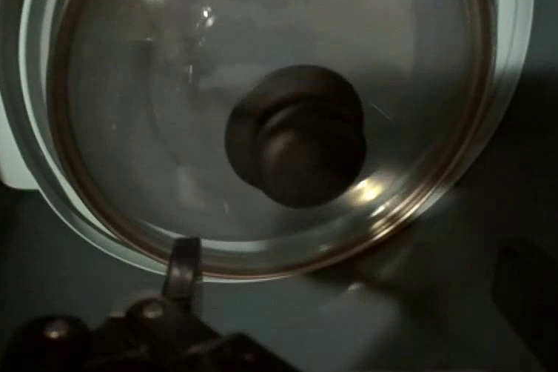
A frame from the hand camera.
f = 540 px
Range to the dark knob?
around 18.4 centimetres
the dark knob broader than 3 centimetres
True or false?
true
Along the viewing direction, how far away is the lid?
around 18.8 centimetres
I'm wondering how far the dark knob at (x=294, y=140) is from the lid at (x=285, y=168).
around 1.1 centimetres
